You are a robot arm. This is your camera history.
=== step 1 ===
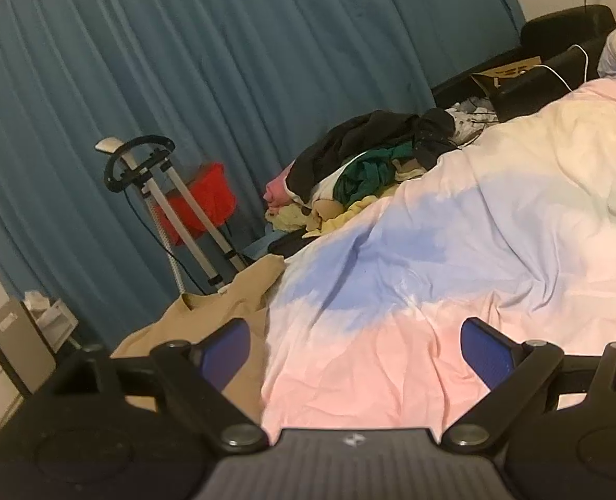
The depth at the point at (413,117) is 1.23 m.
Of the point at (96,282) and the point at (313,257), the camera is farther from the point at (96,282).
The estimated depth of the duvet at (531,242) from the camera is 0.37 m.
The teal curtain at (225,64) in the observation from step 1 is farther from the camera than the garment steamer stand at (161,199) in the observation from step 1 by 0.35 m.
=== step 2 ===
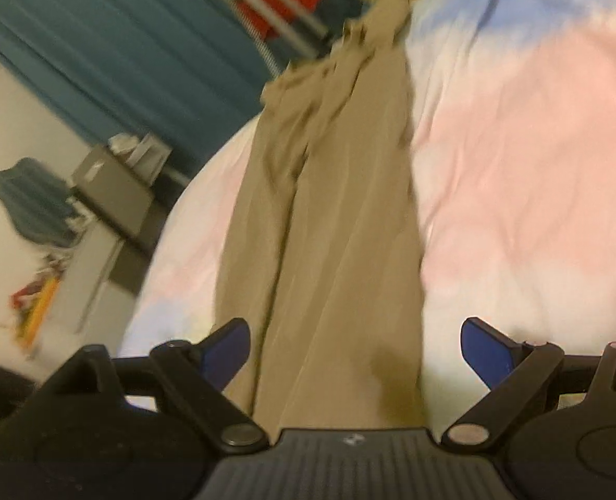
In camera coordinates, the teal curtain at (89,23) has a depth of 1.45 m.
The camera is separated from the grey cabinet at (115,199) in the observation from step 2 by 1.36 m.
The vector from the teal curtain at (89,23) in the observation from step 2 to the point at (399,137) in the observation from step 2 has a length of 1.94 m.
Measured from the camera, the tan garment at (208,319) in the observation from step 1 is 0.63 m away.
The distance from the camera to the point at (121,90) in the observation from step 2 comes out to 1.73 m.
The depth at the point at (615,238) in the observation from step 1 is 0.29 m.
